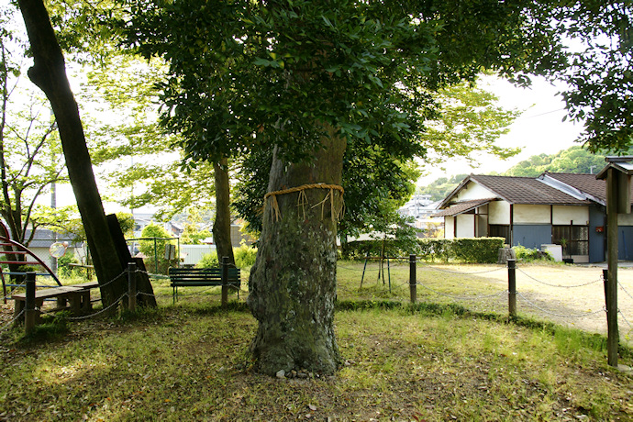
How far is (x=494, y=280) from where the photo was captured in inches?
517

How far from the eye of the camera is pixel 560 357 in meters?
5.18

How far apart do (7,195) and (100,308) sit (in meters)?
6.20

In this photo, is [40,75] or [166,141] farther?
[166,141]

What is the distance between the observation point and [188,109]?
3.66 m

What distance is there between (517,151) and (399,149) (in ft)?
32.1

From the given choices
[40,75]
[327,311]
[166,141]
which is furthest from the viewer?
[166,141]

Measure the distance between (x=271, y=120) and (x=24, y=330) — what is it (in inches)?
233

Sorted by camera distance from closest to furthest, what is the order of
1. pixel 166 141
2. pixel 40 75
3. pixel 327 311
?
pixel 327 311 → pixel 40 75 → pixel 166 141

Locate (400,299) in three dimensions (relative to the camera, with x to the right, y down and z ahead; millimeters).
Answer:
(1900, 2004, 9016)

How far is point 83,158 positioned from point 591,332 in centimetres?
908

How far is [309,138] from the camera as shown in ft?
12.4

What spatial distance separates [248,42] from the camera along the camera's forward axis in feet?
10.6

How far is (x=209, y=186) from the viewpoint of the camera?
1422 centimetres

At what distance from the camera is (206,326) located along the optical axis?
23.0 feet

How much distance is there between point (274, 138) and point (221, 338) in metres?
3.91

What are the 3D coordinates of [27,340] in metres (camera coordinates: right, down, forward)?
(-4.32, 1.94, 5.94)

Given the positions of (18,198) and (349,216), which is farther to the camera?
(18,198)

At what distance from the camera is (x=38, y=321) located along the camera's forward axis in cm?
658

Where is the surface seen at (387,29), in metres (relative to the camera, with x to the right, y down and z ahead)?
(0.59, -1.51, 3.32)

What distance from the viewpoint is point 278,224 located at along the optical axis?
477cm

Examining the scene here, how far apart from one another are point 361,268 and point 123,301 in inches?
403

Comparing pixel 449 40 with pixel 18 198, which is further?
pixel 18 198
